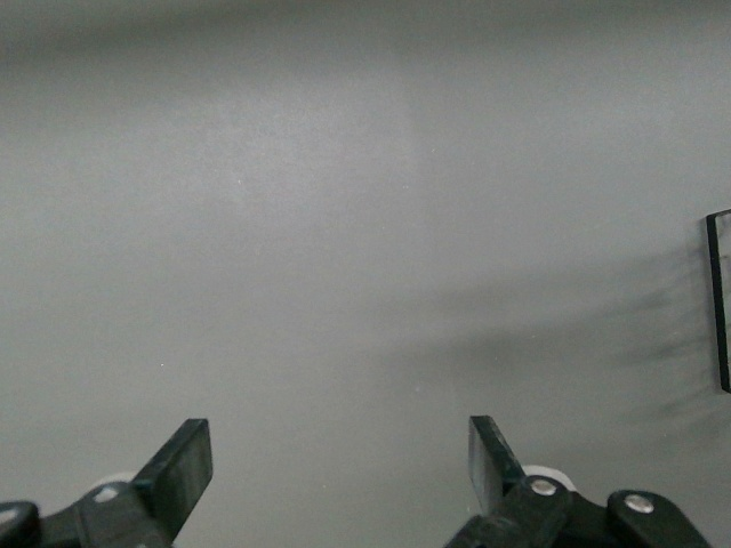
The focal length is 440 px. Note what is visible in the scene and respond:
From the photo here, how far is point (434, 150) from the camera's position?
1.676 ft

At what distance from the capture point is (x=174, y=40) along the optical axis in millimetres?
496

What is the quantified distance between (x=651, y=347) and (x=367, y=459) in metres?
0.387

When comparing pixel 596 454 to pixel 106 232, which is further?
pixel 596 454

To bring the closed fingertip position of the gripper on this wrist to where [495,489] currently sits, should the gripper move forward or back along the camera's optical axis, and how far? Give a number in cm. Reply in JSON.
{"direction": "back", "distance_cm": 4.6}

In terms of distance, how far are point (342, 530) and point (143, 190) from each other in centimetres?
51.0

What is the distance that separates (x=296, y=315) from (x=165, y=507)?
43.1cm

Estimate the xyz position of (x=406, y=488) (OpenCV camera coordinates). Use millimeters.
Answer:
(49, 278, 585)

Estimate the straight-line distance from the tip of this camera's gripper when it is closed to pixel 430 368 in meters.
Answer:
0.404

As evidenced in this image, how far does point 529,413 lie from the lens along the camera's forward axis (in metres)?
0.564

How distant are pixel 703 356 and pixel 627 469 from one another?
0.571 ft

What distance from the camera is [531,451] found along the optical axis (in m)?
0.573

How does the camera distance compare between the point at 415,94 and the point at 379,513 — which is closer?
the point at 415,94

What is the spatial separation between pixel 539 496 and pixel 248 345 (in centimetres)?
49.4

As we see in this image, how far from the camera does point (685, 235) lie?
1.711ft

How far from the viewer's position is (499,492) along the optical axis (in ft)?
0.377

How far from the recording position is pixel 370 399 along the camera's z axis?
56.5 centimetres

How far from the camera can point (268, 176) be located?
20.46 inches

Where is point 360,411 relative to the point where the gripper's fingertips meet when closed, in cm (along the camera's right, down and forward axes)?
(-0.1, 10.8, 40.4)

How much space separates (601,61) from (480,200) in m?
0.201

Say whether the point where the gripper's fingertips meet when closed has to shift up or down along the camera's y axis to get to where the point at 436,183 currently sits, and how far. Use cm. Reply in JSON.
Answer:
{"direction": "up", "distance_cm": 17.4}

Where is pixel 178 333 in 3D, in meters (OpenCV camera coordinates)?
(-0.240, 0.069, 0.555)

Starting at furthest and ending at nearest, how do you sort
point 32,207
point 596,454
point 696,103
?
1. point 596,454
2. point 32,207
3. point 696,103

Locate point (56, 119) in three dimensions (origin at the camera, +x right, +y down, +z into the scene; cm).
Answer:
(-36.6, -18.7, 51.3)

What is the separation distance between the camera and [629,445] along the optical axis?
569 millimetres

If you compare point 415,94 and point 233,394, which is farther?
point 233,394

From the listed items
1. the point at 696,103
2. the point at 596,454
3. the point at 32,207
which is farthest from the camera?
the point at 596,454
